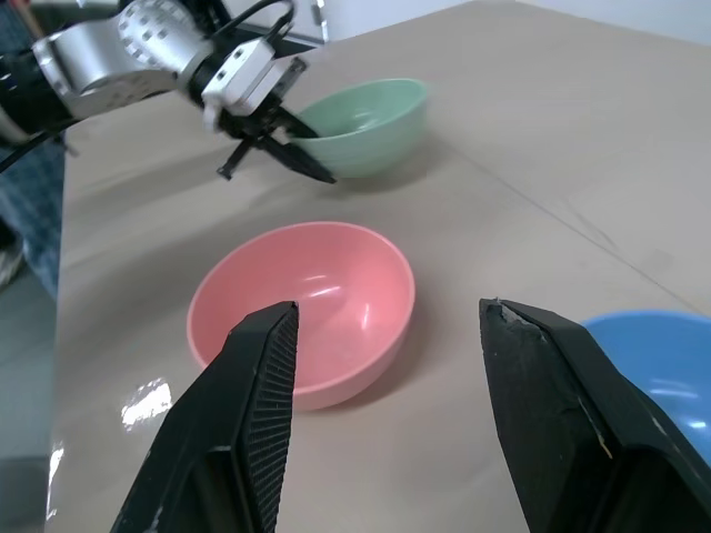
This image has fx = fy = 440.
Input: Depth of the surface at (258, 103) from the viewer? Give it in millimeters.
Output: 329 mm
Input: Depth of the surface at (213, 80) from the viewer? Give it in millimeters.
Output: 321 mm
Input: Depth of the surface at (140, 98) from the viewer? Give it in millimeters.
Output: 379 mm
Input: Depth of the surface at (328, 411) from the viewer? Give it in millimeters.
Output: 258 mm
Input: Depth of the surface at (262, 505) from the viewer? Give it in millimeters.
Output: 67 mm
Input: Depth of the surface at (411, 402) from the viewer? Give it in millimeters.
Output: 254 mm
